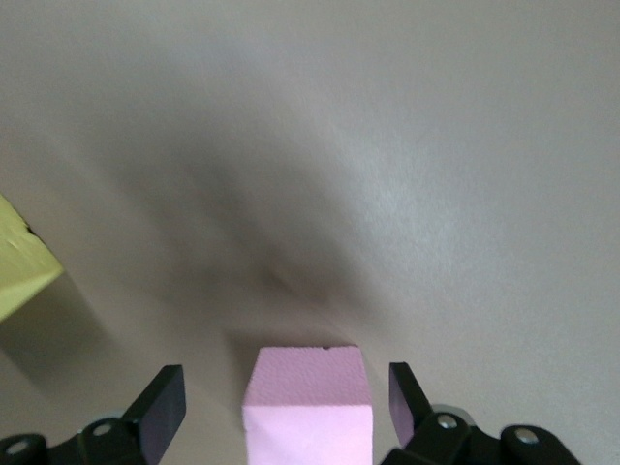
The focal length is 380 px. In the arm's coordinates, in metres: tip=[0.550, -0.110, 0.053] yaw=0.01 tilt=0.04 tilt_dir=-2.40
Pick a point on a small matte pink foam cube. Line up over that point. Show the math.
Small matte pink foam cube: pixel (306, 406)
Where the gripper would land: (295, 322)
Error right in the picture ~ 0.009 m
Error up in the picture ~ -0.016 m
Picture right, in the arm's axes = (cos(yaw), sin(yaw)) = (cos(0.01), sin(0.01)) = (1.000, 0.010)
Picture up, in the arm's axes = (-sin(yaw), cos(yaw)) = (-0.010, 1.000)
Move = error right * picture right + error up * picture up = 0.009 * (1.000, 0.010) + (-0.016) * (-0.010, 1.000) = (0.009, -0.016) m
New position = tip + move = (0.550, -0.110) + (0.009, -0.016) = (0.559, -0.126) m
Distance to move = sqrt(0.009**2 + (-0.016)**2) = 0.018 m
Lined up before moving (within 0.02 m)? 0.018 < 0.02, so yes
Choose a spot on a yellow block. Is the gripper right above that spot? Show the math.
Yellow block: pixel (29, 266)
Where the gripper would land: (295, 322)
Error right in the picture ~ -0.142 m
Error up in the picture ~ 0.038 m
Picture right, in the arm's axes = (cos(yaw), sin(yaw)) = (cos(0.01), sin(0.01)) = (1.000, 0.010)
Picture up, in the arm's axes = (-sin(yaw), cos(yaw)) = (-0.010, 1.000)
Move = error right * picture right + error up * picture up = -0.142 * (1.000, 0.010) + 0.038 * (-0.010, 1.000) = (-0.142, 0.037) m
New position = tip + move = (0.550, -0.110) + (-0.142, 0.037) = (0.408, -0.073) m
Distance to move = sqrt((-0.142)**2 + 0.037**2) = 0.147 m
Lined up (within 0.02 m)? 0.147 >= 0.02, so no
